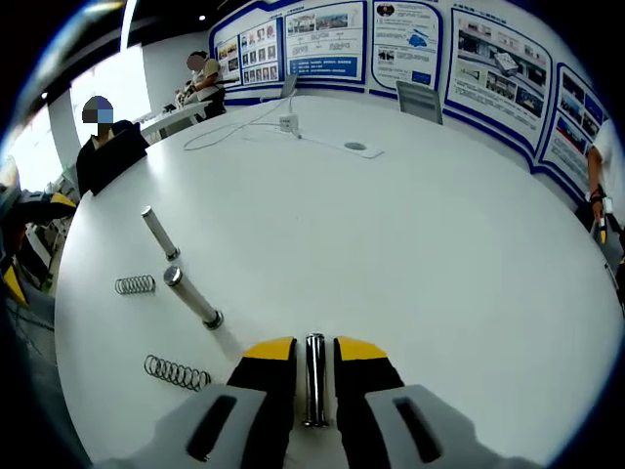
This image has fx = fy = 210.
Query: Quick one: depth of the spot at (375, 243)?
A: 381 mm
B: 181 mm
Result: B
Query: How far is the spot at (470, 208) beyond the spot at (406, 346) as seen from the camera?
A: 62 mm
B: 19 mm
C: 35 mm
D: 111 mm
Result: D
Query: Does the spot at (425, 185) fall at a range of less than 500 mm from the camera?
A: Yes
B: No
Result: A
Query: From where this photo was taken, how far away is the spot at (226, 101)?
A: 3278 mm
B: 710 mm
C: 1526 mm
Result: A
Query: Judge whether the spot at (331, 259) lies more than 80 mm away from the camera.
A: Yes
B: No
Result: A
